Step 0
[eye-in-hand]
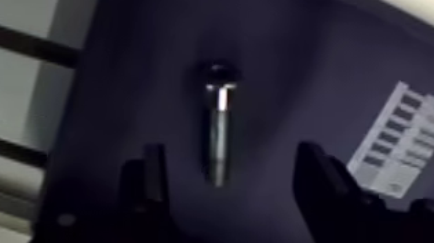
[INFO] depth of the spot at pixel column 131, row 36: 7 inches
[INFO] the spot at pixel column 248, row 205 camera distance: 9 inches
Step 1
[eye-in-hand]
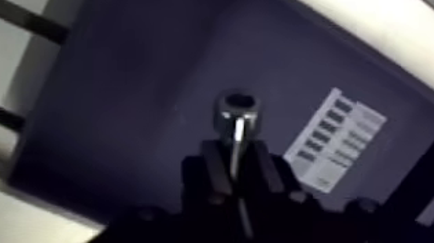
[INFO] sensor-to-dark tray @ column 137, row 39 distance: 9 inches
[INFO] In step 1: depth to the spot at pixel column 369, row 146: 10 inches
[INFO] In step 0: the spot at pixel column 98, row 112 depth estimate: 8 inches
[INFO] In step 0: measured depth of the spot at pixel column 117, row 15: 7 inches
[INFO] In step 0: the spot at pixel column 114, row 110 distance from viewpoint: 8 inches
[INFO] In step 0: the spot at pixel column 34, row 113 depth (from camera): 8 inches
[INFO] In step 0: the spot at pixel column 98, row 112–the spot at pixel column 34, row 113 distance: 1 inch
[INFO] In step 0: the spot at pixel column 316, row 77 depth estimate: 8 inches
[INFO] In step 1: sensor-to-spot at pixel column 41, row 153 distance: 9 inches
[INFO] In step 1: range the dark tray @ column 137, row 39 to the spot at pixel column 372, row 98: 5 inches
